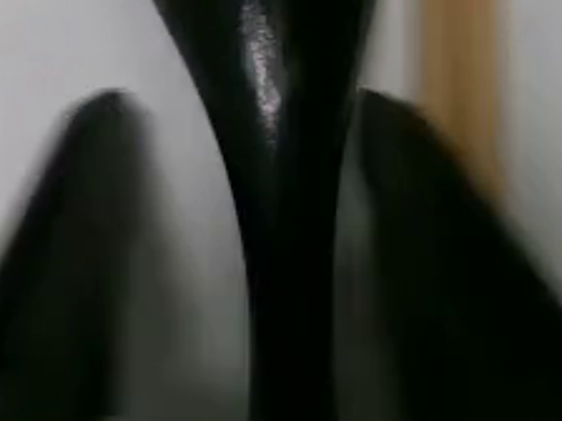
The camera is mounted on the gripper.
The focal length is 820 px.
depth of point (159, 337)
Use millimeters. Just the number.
126

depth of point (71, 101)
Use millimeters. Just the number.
123

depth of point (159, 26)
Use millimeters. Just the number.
126

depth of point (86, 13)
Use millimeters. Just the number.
124

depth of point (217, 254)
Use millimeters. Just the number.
127

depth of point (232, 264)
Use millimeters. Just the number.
127

